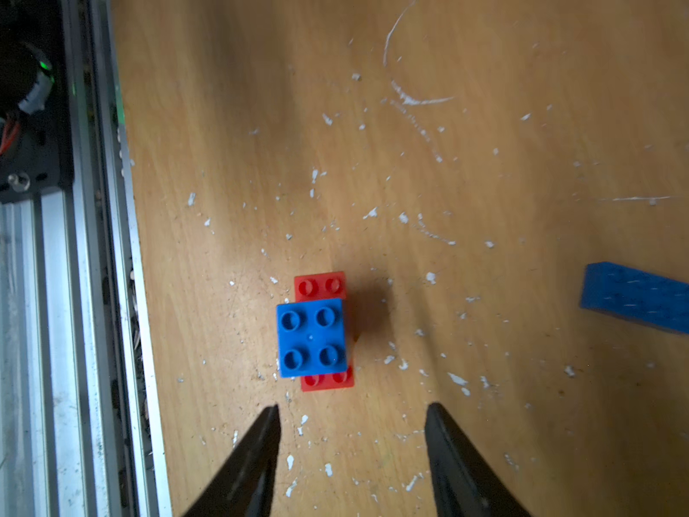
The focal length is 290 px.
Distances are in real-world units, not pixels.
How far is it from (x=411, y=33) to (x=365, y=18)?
0.147 feet

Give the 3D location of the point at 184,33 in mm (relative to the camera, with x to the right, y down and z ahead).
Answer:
(-153, -201, 276)

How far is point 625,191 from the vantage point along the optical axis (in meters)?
0.23

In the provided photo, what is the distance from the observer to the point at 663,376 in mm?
207

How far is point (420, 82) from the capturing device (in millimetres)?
251

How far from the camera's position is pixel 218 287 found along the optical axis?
24.0cm

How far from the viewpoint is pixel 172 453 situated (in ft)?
0.74

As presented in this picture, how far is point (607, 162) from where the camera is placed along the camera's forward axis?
23.0 cm

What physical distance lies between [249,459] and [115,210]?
29.9 cm

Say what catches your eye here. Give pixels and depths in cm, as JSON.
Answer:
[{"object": "blue square brick", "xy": [311, 338], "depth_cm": 13.3}, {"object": "red oblong brick", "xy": [320, 287], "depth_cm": 17.4}]

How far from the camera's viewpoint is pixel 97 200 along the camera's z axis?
279mm

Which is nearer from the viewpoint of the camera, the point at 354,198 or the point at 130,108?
the point at 354,198

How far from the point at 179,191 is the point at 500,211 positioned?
10.66 inches

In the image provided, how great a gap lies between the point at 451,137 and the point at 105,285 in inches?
13.07

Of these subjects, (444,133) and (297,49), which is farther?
(297,49)

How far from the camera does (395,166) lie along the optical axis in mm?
242

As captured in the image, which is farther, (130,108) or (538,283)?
(130,108)

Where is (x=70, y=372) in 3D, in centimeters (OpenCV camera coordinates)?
(-22.6, 8.8, 23.9)
